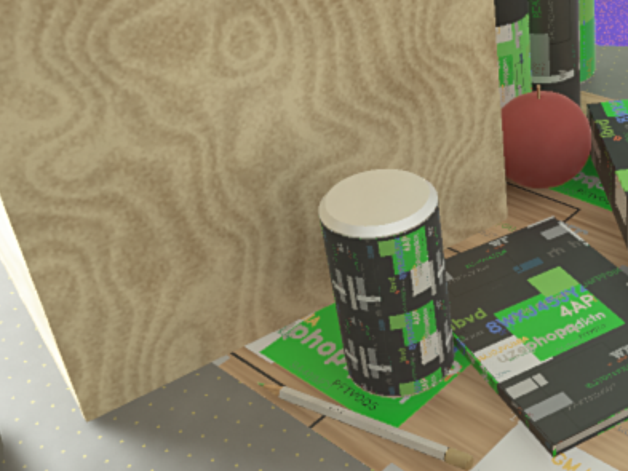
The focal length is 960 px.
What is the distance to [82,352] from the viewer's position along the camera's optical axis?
57.7 centimetres

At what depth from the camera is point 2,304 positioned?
2.355 ft

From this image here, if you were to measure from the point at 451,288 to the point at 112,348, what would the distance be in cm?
21.3

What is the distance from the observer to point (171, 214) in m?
0.564

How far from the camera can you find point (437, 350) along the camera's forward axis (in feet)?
1.824

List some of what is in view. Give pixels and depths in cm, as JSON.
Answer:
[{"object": "can", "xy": [389, 281], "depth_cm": 51.8}, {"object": "pencil", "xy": [373, 427], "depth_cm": 54.5}, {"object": "book", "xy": [569, 334], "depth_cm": 57.4}]

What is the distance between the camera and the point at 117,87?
0.514 meters

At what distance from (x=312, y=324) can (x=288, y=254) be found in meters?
0.053

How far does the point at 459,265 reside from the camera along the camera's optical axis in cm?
64.9

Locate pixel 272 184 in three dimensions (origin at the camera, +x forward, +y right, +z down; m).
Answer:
(0.588, -0.025, -0.031)

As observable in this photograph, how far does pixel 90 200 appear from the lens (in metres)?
0.536

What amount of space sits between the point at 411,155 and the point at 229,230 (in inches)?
5.19

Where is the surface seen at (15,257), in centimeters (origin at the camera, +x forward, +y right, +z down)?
(74.6, -21.9, 1.5)

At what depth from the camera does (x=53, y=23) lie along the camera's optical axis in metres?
0.484
